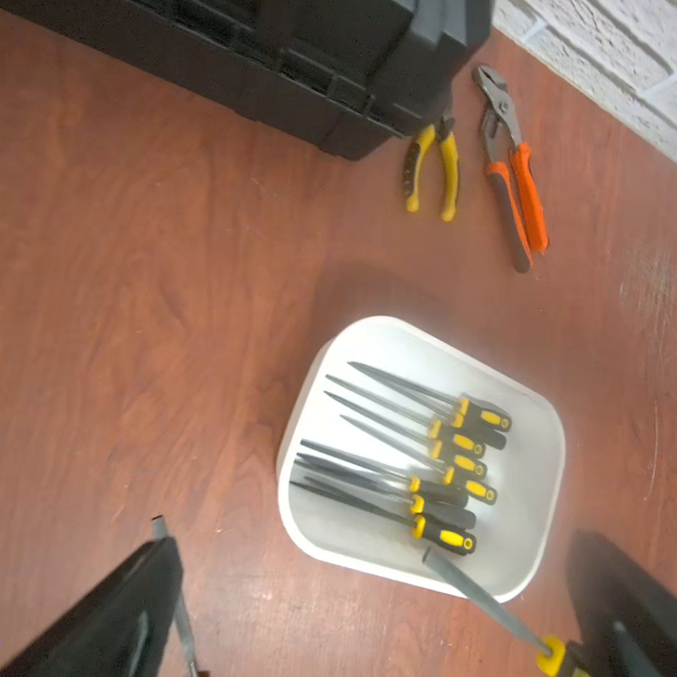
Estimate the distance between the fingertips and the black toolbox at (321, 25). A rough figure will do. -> 25 cm.
